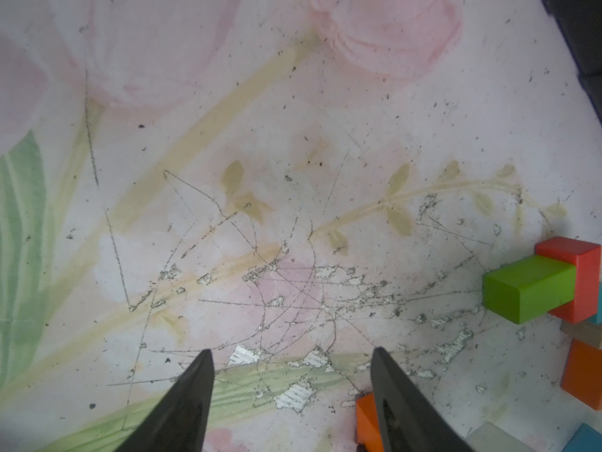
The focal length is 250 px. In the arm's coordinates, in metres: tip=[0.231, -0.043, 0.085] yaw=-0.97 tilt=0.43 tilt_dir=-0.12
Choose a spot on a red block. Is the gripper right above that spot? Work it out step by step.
Red block: pixel (580, 253)
Where the gripper would land: (261, 286)
Gap right in the image ≈ 0.248 m
Gap up in the image ≈ 0.010 m
Image right, in the arm's axes = (cos(yaw), sin(yaw)) = (cos(-0.97), sin(-0.97)) = (0.565, -0.825)
Image up, in the arm's axes = (-sin(yaw), cos(yaw)) = (0.825, 0.565)
Move = gap right × image right + gap up × image up = 0.248 × (0.565, -0.825) + 0.010 × (0.825, 0.565) = (0.148, -0.199) m
Target = tip + move = (0.231, -0.043) + (0.148, -0.199) = (0.379, -0.242) m
Length of the move = √(0.148² + (-0.199)²) = 0.248 m
Lined up (within 0.02 m)? 0.248 ≥ 0.02, so no
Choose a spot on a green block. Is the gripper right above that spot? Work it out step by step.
Green block: pixel (529, 286)
Where the gripper would land: (261, 286)
Gap right in the image ≈ 0.198 m
Gap up in the image ≈ -0.011 m
Image right, in the arm's axes = (cos(yaw), sin(yaw)) = (cos(-0.97), sin(-0.97)) = (0.565, -0.825)
Image up, in the arm's axes = (-sin(yaw), cos(yaw)) = (0.825, 0.565)
Move = gap right × image right + gap up × image up = 0.198 × (0.565, -0.825) + (-0.011) × (0.825, 0.565) = (0.103, -0.170) m
Target = tip + move = (0.231, -0.043) + (0.103, -0.170) = (0.334, -0.213) m
Length of the move = √(0.103² + (-0.170)²) = 0.199 m
Lined up (within 0.02 m)? 0.199 ≥ 0.02, so no
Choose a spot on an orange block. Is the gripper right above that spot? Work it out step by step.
Orange block: pixel (580, 383)
Where the gripper would land: (261, 286)
Gap right in the image ≈ 0.323 m
Gap up in the image ≈ -0.130 m
Image right, in the arm's axes = (cos(yaw), sin(yaw)) = (cos(-0.97), sin(-0.97)) = (0.565, -0.825)
Image up, in the arm's axes = (-sin(yaw), cos(yaw)) = (0.825, 0.565)
Move = gap right × image right + gap up × image up = 0.323 × (0.565, -0.825) + (-0.130) × (0.825, 0.565) = (0.075, -0.340) m
Target = tip + move = (0.231, -0.043) + (0.075, -0.340) = (0.306, -0.383) m
Length of the move = √(0.075² + (-0.340)²) = 0.348 m
Lined up (within 0.02 m)? 0.348 ≥ 0.02, so no
